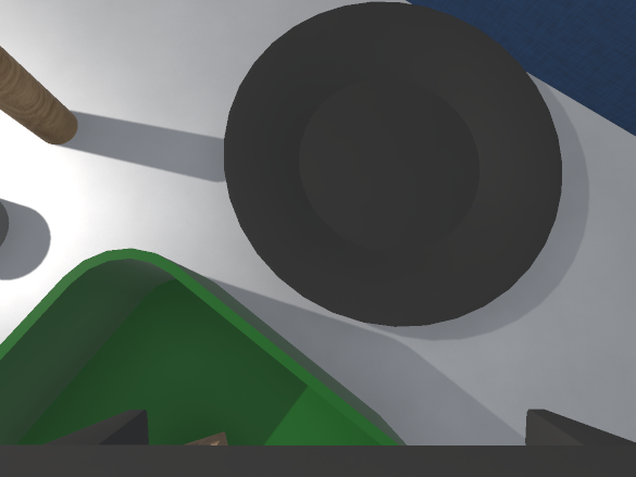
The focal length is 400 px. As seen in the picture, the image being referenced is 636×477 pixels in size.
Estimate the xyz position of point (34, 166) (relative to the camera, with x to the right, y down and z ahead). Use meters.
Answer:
(-0.158, -0.040, 0.224)

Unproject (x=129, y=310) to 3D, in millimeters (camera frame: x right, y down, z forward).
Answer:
(-97, 37, 206)

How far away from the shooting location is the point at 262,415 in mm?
204

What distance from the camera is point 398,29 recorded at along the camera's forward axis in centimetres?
24.0

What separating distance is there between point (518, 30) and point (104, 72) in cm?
44.2

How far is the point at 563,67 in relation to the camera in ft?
1.550

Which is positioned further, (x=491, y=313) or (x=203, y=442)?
(x=491, y=313)

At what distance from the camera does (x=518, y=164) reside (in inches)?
9.12

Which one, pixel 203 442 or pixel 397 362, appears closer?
pixel 203 442

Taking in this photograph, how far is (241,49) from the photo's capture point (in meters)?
0.246

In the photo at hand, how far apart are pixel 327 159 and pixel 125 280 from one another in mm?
124

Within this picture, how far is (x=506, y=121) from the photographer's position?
0.237m

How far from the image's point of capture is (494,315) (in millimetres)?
226

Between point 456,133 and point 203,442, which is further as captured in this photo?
point 456,133

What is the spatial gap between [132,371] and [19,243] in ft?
0.305

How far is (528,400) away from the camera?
0.715 ft

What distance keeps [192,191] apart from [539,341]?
0.695ft
